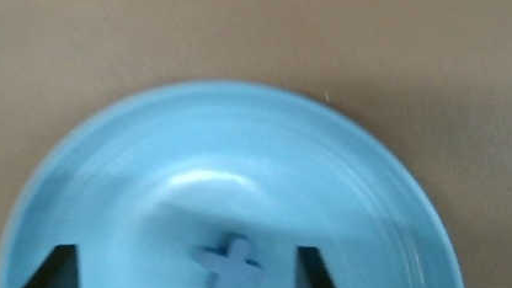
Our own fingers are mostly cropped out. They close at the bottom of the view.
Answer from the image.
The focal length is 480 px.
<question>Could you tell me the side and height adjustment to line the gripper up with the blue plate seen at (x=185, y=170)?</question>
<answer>4 millimeters left / 26 millimeters up</answer>
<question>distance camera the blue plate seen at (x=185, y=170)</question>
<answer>219 millimeters</answer>
